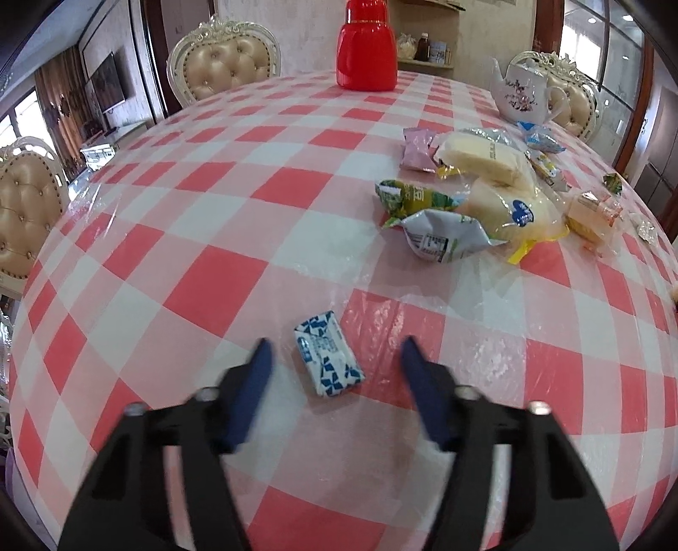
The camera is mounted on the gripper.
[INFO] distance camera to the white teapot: 32 cm
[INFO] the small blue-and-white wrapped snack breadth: 2 cm
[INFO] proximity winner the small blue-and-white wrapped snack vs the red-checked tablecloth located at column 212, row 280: the small blue-and-white wrapped snack
